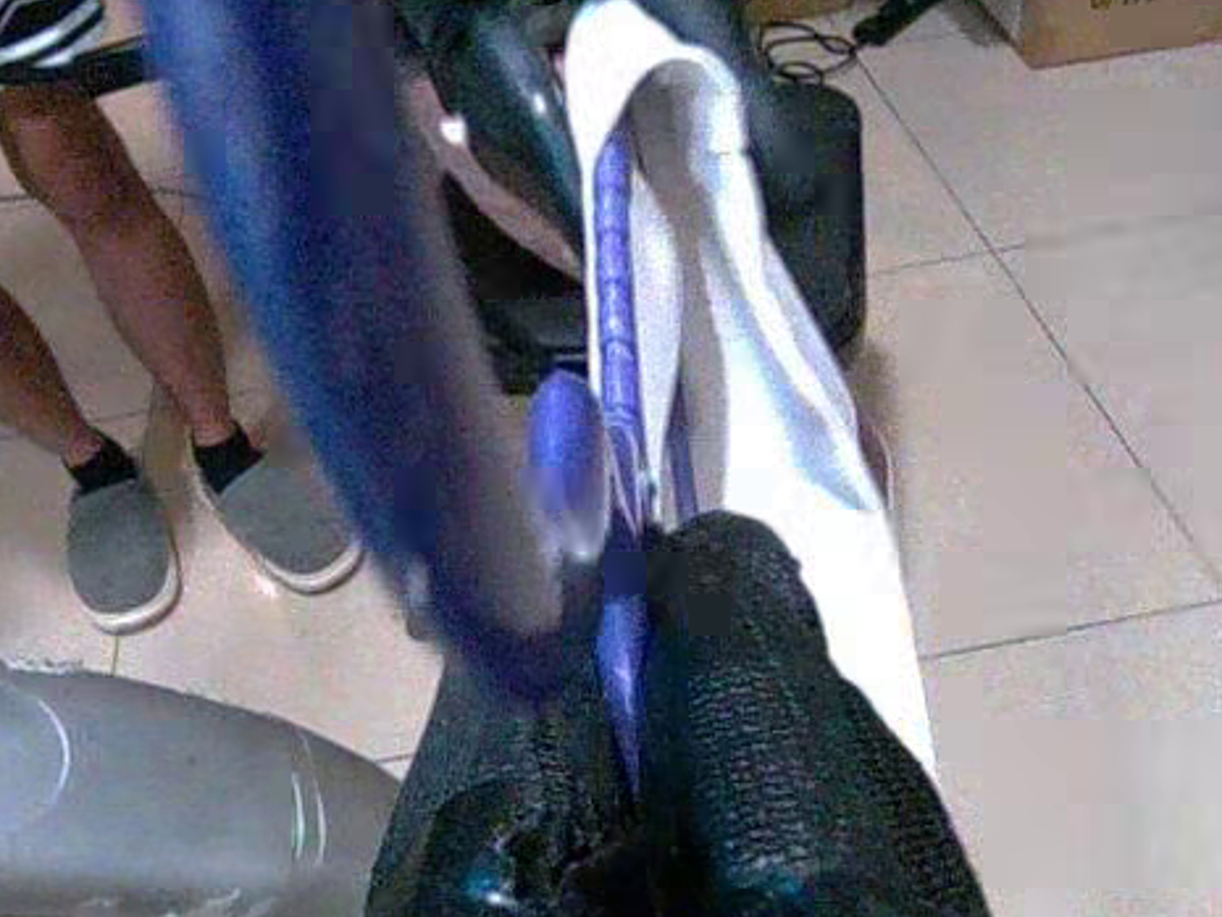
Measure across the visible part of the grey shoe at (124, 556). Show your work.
Physical span ≈ 11.4 cm
Endpoints: (69, 571), (173, 544)
Span in pixels = √((173 − 69)² + (571 − 544)²) = 107 px
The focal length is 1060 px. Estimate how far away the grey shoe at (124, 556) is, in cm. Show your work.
Distance = focal length × physical span / span in pixels = 1060 × 11.4 / 107 = 112.9 cm
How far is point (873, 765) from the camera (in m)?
0.062
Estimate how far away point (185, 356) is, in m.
1.070
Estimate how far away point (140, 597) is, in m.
1.139
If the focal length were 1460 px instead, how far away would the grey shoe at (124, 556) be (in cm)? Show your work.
Distance = focal length × physical span / span in pixels = 1460 × 11.4 / 107 = 155.6 cm
